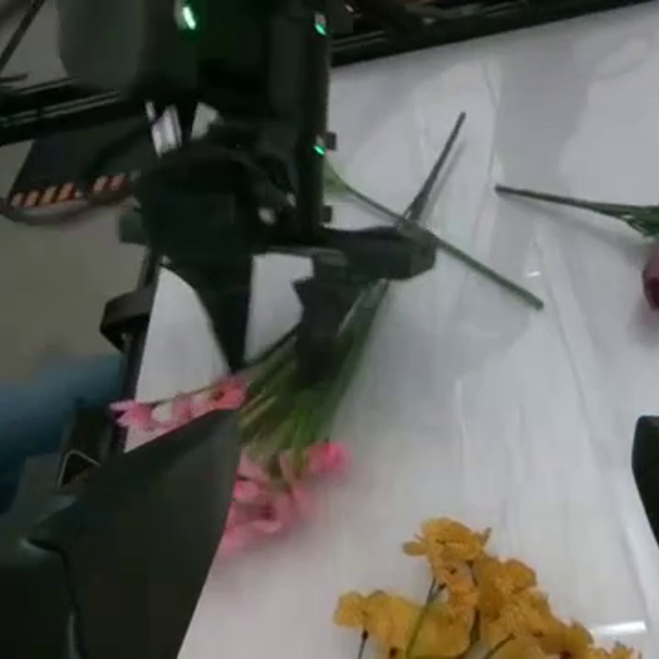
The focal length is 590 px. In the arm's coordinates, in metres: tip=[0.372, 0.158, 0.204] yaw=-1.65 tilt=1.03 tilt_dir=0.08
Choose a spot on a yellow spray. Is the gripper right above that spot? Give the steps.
Yellow spray: at (475, 604)
Where the gripper would land: (520, 624)
Offset right in the picture: about -0.019 m
Offset up in the picture: about 0.009 m
Picture right, in the arm's axes = (cos(yaw), sin(yaw)) = (cos(-1.65), sin(-1.65)) = (-0.079, -0.997)
Picture up, in the arm's axes = (-sin(yaw), cos(yaw)) = (0.997, -0.079)
Move = offset right * picture right + offset up * picture up = -0.019 * (-0.079, -0.997) + 0.009 * (0.997, -0.079) = (0.010, 0.018) m
Target = tip + move = (0.372, 0.158) + (0.010, 0.018) = (0.382, 0.176) m
Length of the move = sqrt(0.010^2 + 0.018^2) = 0.021 m
Lined up (within 0.02 m)? 0.021 >= 0.02, so no
